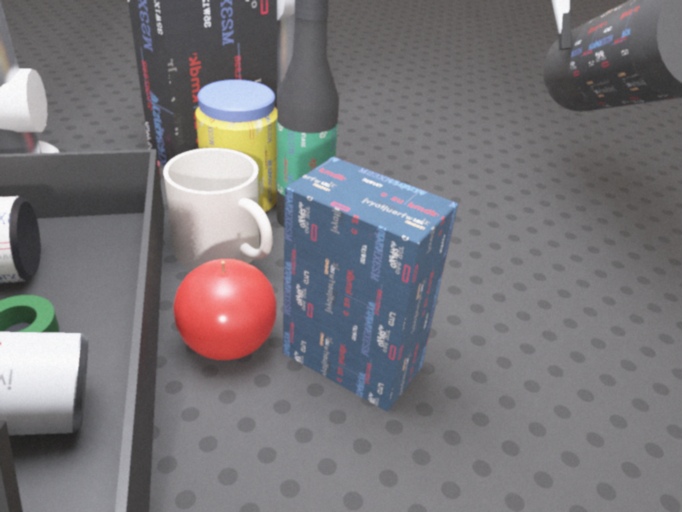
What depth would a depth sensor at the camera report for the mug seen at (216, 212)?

Roughly 522 mm

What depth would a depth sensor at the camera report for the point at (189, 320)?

Roughly 435 mm

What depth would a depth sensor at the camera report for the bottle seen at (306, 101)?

Roughly 540 mm

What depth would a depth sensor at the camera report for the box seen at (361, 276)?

Roughly 390 mm

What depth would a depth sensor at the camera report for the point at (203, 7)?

Roughly 621 mm

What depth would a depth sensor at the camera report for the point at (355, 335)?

Roughly 423 mm

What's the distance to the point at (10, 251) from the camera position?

Roughly 485 mm

